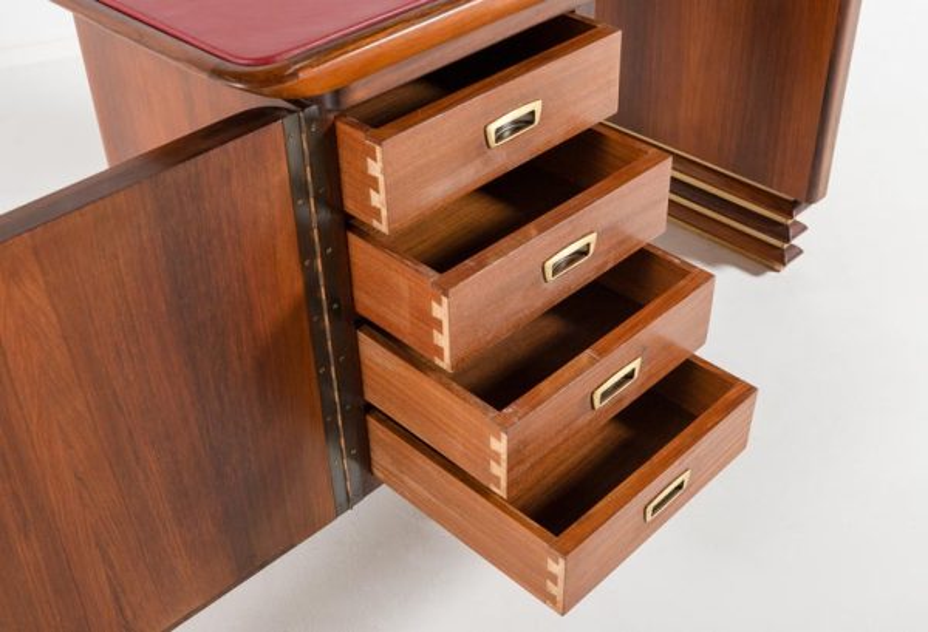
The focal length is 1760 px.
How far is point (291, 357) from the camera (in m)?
2.190
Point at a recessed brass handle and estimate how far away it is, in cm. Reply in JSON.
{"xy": [514, 124], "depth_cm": 219.0}
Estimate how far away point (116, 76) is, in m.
2.305
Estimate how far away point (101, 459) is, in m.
2.026
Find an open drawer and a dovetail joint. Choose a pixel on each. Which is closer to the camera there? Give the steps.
Open drawer: pixel (594, 489), depth ≈ 235.0 cm
Dovetail joint: pixel (378, 189), depth ≈ 206.2 cm
Compare the depths: 206.2 < 235.0
Closer: dovetail joint
